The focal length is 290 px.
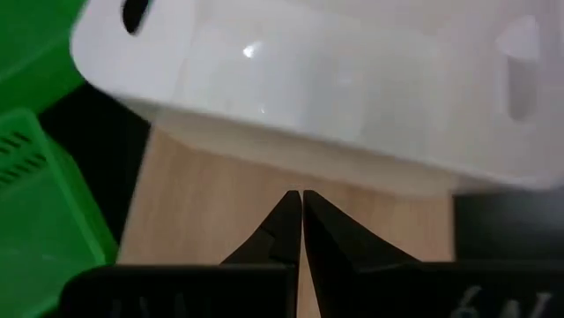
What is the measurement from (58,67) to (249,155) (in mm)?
163

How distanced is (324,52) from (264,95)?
5.8 cm

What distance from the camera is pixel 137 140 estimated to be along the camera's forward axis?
0.233 metres

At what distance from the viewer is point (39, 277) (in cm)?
20.1

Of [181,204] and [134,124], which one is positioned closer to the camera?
[181,204]

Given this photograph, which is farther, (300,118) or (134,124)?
(134,124)

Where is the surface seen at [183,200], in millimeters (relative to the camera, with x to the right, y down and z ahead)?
(-60, 26, 179)

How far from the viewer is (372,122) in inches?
7.94

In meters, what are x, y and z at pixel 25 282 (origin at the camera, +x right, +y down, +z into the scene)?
(-0.178, 0.086, 0.200)

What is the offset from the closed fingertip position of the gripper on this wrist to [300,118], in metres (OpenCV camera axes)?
(0.004, -0.046, 0.089)

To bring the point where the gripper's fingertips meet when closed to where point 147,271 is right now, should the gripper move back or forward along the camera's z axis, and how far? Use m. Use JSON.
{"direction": "back", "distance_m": 0.074}

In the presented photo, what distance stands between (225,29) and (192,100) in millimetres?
62

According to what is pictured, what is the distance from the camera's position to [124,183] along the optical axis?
8.71 inches

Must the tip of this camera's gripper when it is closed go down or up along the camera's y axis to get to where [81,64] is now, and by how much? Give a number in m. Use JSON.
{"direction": "up", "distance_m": 0.054}

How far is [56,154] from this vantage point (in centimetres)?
17.8

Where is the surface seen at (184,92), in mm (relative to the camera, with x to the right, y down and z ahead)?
(-65, -46, 196)

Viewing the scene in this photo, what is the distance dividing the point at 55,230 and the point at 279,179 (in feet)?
0.563

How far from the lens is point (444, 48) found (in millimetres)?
223

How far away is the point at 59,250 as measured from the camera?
0.677 feet

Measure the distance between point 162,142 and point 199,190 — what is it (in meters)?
0.041

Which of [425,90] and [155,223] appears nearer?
[155,223]

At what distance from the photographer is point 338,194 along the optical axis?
0.186m

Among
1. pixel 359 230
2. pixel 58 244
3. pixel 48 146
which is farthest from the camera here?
pixel 58 244

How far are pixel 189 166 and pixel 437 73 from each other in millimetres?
193

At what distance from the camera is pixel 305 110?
20.0 centimetres

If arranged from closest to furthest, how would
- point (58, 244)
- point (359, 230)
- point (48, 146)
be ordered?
point (359, 230) → point (48, 146) → point (58, 244)

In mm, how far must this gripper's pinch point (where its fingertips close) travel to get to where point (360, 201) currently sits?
87
